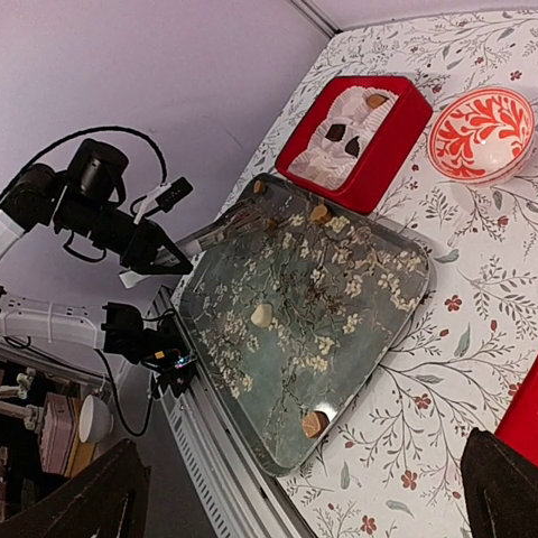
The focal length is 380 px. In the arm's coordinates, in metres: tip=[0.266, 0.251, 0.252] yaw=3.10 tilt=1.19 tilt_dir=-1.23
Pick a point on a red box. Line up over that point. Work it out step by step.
Red box: at (381, 159)
Where the gripper would land: (517, 458)
Error right in the image ≈ -0.054 m
Error up in the image ≈ 0.345 m
Image right, in the arm's axes = (cos(yaw), sin(yaw)) = (cos(3.10), sin(3.10)) = (-0.999, 0.042)
Image up, in the arm's axes = (-sin(yaw), cos(yaw)) = (-0.042, -0.999)
Move = error right * image right + error up * image up = -0.054 * (-0.999, 0.042) + 0.345 * (-0.042, -0.999) = (0.039, -0.347) m
New position = tip + move = (0.266, 0.251) + (0.039, -0.347) = (0.305, -0.096) m
Length of the move = sqrt(0.039^2 + (-0.347)^2) = 0.349 m
Lined up to begin with (within 0.02 m)? 0.349 >= 0.02, so no
